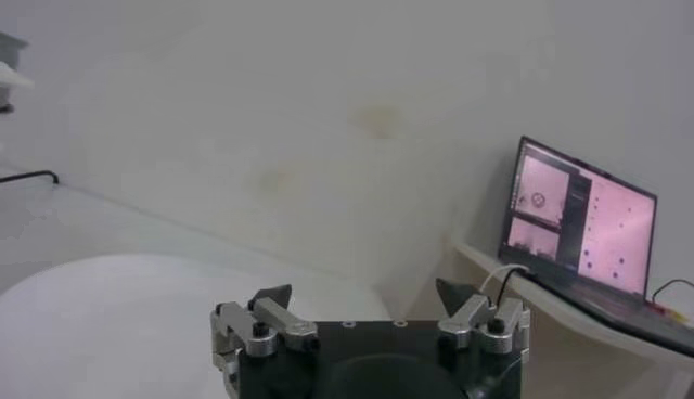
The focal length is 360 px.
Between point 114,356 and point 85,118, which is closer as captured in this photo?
point 114,356

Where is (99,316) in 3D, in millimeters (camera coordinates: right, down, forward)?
(-236, 103, 333)

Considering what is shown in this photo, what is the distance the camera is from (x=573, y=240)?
27.83 inches

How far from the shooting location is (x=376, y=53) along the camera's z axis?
0.672 metres

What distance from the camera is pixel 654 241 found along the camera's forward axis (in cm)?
83.4

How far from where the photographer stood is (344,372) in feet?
0.419

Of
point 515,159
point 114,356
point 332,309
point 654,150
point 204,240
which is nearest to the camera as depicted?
point 114,356

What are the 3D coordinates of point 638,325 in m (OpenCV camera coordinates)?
(0.357, 0.148, 0.437)

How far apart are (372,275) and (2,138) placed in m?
0.720

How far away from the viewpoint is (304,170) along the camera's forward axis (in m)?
0.689

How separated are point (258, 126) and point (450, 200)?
0.413 metres

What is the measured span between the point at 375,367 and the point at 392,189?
0.606m

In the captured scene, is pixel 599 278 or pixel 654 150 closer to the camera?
pixel 599 278

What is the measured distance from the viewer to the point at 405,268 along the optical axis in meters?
0.758

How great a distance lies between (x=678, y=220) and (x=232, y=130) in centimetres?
102.7

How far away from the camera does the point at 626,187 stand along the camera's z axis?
77.6cm

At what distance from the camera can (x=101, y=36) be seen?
0.629 meters
